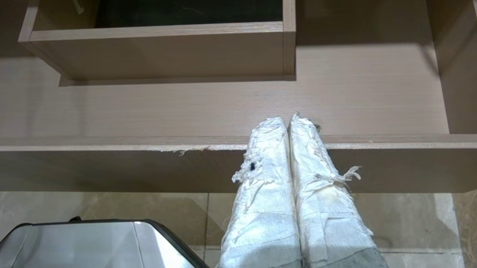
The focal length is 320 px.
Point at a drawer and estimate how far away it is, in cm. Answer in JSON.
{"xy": [119, 13], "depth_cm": 67.6}
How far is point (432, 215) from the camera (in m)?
0.691
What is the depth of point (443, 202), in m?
0.698
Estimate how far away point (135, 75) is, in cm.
56.4
